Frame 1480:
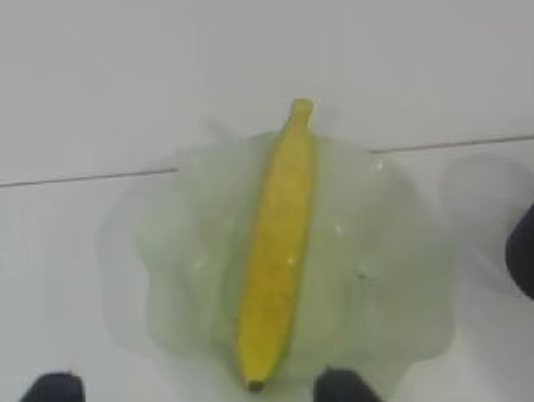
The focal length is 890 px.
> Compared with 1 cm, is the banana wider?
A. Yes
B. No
A
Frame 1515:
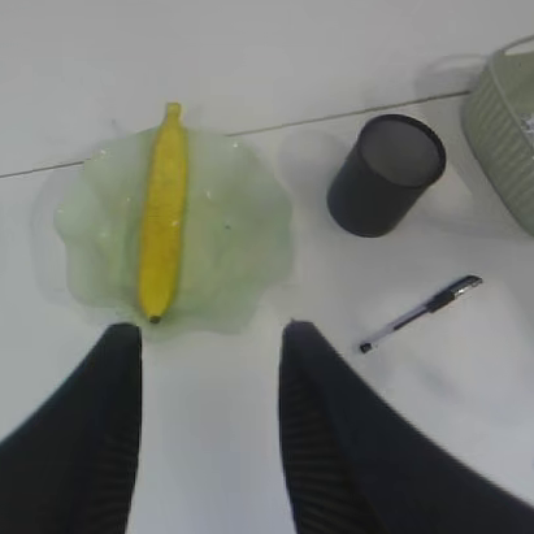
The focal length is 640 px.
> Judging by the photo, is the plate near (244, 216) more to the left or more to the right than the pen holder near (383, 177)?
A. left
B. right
A
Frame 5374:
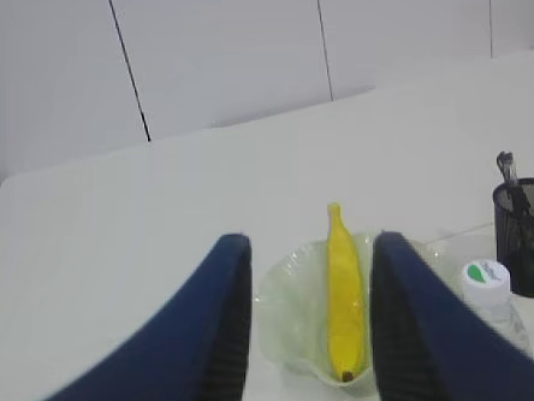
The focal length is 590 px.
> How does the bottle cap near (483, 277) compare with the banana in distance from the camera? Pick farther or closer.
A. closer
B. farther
A
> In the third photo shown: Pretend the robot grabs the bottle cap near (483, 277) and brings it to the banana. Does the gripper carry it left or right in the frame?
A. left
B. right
A
